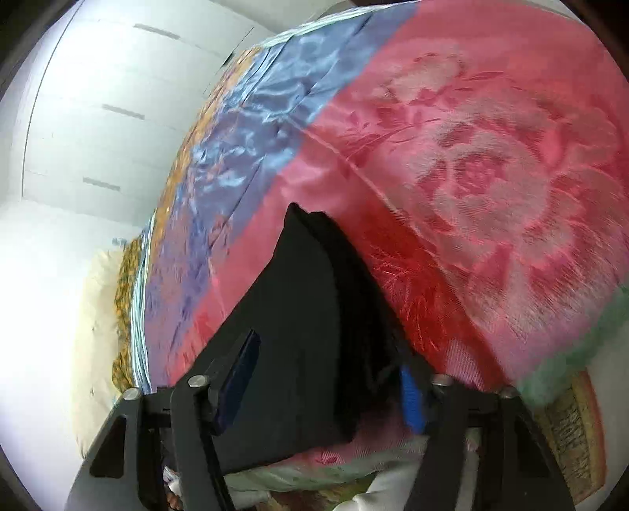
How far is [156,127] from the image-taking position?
5.053 feet

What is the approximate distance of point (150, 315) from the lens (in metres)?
0.766

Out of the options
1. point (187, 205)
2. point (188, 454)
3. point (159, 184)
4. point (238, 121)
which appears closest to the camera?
point (188, 454)

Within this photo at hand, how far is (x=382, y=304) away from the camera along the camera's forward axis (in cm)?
13.2

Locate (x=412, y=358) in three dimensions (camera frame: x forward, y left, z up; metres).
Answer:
(0.089, -0.037, -0.035)

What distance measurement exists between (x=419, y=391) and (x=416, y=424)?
12 mm

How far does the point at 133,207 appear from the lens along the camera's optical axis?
1959mm

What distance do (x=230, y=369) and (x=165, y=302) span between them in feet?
1.898

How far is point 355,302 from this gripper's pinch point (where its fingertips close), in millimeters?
29

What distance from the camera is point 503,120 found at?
8.5 centimetres

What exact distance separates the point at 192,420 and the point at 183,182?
0.767 metres

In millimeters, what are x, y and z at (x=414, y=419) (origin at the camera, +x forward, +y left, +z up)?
(65, -31, -49)

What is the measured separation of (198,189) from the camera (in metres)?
0.443

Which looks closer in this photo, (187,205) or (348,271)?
(348,271)

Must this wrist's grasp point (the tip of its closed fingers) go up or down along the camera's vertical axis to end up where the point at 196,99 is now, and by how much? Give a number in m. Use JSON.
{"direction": "up", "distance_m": 1.570}

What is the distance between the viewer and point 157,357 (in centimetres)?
58.4

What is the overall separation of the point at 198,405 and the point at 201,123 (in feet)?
3.299

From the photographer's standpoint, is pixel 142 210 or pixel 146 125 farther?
pixel 142 210

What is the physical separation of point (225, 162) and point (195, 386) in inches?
14.65

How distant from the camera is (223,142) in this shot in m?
0.379

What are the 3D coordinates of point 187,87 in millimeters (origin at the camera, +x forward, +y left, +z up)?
(1411, 1153, 1606)

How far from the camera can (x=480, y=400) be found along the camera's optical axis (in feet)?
0.202

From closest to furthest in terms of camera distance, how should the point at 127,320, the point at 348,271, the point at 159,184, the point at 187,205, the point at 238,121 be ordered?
the point at 348,271, the point at 238,121, the point at 187,205, the point at 127,320, the point at 159,184

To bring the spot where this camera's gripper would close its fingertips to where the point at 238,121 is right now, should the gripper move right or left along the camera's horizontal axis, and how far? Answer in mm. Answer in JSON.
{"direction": "left", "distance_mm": 145}

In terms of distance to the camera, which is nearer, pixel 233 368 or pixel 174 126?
pixel 233 368

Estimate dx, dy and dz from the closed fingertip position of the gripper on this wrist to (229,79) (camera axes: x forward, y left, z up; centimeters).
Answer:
(50.0, 32.9, 73.6)

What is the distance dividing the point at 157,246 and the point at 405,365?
4.002 feet
